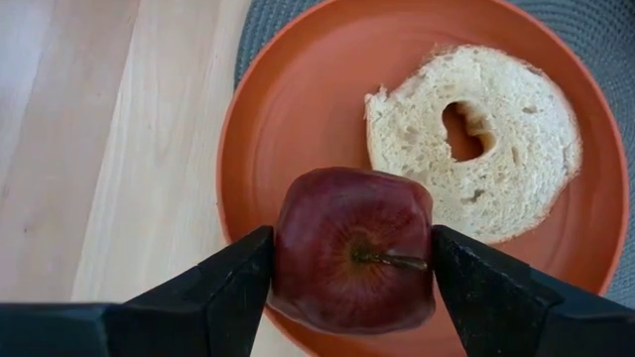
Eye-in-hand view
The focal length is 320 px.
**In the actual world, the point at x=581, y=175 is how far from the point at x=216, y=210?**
20.1 cm.

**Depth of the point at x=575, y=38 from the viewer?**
20.2 cm.

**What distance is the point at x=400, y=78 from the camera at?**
18.6 cm.

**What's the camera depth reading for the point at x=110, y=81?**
18.5 cm.

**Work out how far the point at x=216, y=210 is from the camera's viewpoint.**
17.9 cm.

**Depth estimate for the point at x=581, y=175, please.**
17.2 cm.

